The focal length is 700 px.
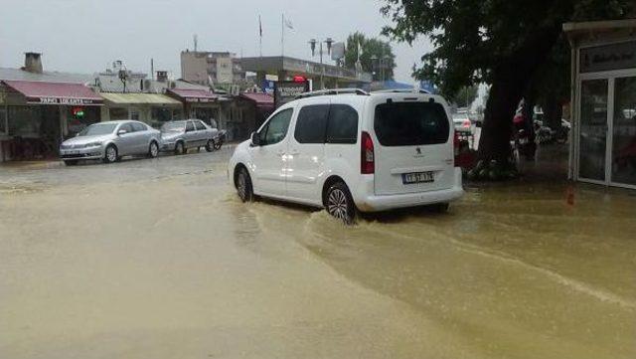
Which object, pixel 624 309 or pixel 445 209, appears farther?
pixel 445 209

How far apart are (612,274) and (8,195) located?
11907mm

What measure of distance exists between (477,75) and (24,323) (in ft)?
42.0

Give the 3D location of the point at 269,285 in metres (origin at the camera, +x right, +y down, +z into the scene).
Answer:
(-0.44, 0.98, 6.46)

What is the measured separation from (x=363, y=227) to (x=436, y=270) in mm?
2282

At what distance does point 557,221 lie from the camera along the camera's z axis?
936 centimetres

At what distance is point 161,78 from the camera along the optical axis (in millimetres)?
40688

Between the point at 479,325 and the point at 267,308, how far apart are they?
5.54 feet

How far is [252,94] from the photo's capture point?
145ft

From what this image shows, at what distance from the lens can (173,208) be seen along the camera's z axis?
1172 centimetres

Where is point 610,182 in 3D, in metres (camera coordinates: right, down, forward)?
(5.28, 0.05, 12.67)

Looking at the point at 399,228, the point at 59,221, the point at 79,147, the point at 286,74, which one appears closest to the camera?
the point at 399,228

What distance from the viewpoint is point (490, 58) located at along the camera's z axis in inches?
560

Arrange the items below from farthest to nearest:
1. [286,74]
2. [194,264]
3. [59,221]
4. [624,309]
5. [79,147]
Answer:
1. [286,74]
2. [79,147]
3. [59,221]
4. [194,264]
5. [624,309]

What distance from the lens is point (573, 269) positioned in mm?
6734

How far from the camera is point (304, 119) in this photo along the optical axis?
10.2m

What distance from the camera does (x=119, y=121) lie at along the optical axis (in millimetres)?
26406

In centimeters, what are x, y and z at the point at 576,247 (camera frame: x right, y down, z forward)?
(286, 75, 775)

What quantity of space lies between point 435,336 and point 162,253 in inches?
158

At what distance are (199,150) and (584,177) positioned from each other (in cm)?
2157

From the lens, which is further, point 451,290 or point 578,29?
point 578,29

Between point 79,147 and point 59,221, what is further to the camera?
point 79,147

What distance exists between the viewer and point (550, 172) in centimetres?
1598
